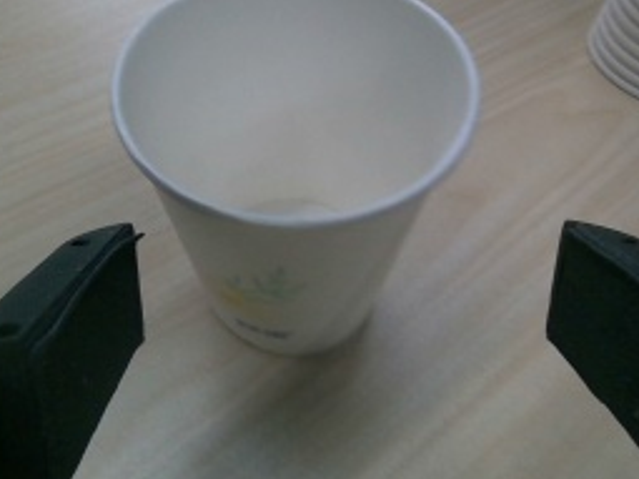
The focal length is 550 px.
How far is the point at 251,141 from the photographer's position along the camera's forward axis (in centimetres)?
16.1

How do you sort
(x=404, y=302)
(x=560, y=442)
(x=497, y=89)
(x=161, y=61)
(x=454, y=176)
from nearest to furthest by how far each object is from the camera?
(x=161, y=61), (x=560, y=442), (x=404, y=302), (x=454, y=176), (x=497, y=89)

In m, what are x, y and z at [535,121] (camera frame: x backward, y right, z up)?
(-0.219, 0.086, 0.047)

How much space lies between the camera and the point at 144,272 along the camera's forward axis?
170 millimetres

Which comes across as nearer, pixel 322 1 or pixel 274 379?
pixel 322 1

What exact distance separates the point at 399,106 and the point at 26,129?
0.146 meters

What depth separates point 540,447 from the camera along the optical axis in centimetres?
14.9

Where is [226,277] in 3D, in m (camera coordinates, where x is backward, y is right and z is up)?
(-0.118, -0.020, -0.008)

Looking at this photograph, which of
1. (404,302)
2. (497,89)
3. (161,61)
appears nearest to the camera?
(161,61)

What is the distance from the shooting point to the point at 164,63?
125 millimetres

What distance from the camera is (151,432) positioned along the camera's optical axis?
14.4 cm

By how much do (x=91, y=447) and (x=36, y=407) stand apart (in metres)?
0.088

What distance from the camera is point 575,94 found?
0.229 m

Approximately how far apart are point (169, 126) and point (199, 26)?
0.025 metres

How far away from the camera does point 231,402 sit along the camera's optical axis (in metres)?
0.150

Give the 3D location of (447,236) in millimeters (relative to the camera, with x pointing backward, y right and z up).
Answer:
(-185, 43, 1)

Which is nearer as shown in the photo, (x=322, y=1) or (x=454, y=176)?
(x=322, y=1)

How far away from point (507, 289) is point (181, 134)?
0.110 metres

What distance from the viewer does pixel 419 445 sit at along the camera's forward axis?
0.482 feet

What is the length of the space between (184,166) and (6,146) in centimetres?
9.7

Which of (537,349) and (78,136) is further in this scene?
(78,136)

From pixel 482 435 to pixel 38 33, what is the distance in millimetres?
237

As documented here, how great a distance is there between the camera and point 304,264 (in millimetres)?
106
